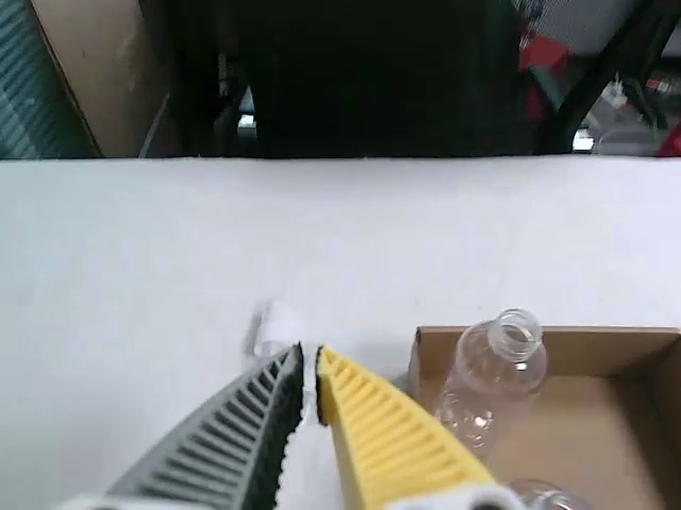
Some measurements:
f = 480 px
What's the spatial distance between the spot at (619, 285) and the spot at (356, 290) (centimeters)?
20.1 centimeters
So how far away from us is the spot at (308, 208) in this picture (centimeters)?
41.7 centimeters
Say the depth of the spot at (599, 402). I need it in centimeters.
30.1 centimeters
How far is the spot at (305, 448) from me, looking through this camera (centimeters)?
28.5 centimeters
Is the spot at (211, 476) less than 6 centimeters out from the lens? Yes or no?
no
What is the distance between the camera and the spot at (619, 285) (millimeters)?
370 millimeters
